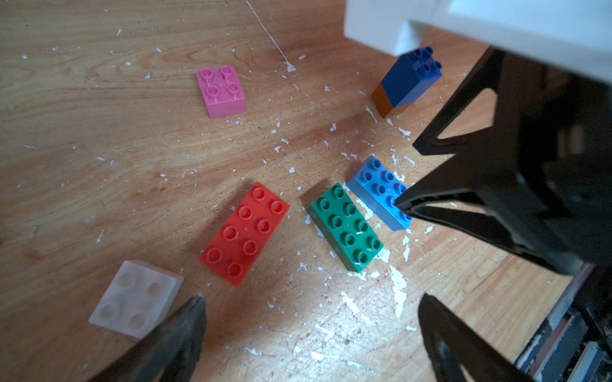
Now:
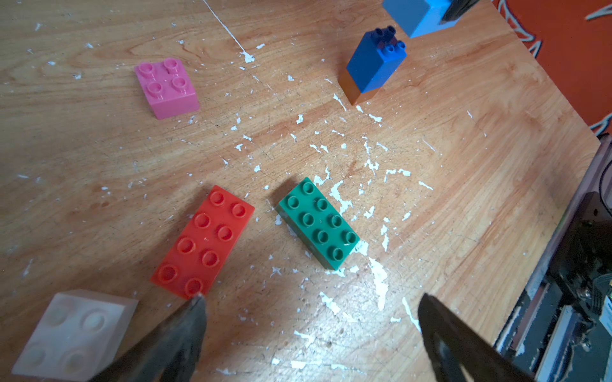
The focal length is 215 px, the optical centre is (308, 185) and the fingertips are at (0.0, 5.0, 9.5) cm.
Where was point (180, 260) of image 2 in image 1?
[225, 245]
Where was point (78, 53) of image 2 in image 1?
[149, 56]
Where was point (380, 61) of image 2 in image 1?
[416, 79]
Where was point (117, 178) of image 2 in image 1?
[173, 167]
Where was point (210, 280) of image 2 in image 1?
[248, 267]
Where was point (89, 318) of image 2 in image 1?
[148, 285]
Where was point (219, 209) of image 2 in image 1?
[259, 204]
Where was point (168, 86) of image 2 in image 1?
[223, 90]
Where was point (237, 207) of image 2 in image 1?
[275, 203]
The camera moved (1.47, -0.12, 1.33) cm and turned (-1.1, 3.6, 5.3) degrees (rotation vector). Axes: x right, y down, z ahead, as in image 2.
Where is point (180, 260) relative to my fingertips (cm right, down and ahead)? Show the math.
Match in image 1: (225, 245)
Lens distortion: small
Corrected for the turn = (225, 245) rotated by (1.1, -3.6, -5.3) degrees = (216, 250)
Shift in x = 216 - 180 = 36 px
Pixels from centre = 216 - 308 = -92 px
Depth = (focal length × move right - pixels from centre × move ahead) / shift = (215 × 1.47 - (-92) × 1.33) / 36 = (316.05 - (-122.36)) / 36 = 438.41 / 36 = 12.2 cm
Right of the camera ≈ -7.3 cm
Down from the camera ≈ 4.0 cm
From the fingertips = (right, down, depth) - fingertips = (-7.3, 4.0, 12.2) - (0.0, 5.0, 9.5) = (-7.3, -1.0, 2.7) cm
Would closing now pinch that exact spot? no
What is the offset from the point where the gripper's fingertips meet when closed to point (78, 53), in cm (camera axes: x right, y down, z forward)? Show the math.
Match in image 1: (149, 56)
Lens distortion: small
Corrected for the turn = (149, 56) rotated by (1.1, -3.6, -5.3) degrees = (113, 60)
Shift in x = 113 - 78 = 35 px
Pixels from centre = 113 - 308 = -195 px
Depth = (focal length × move right - pixels from centre × move ahead) / shift = (215 × 1.47 - (-195) × 1.33) / 35 = (316.05 - (-259.35)) / 35 = 575.4 / 35 = 16.4 cm
Right of the camera ≈ -17.7 cm
Down from the camera ≈ -9.5 cm
From the fingertips = (right, down, depth) - fingertips = (-17.7, -9.5, 16.4) - (0.0, 5.0, 9.5) = (-17.7, -14.5, 6.9) cm
Would closing now pinch that exact spot? no
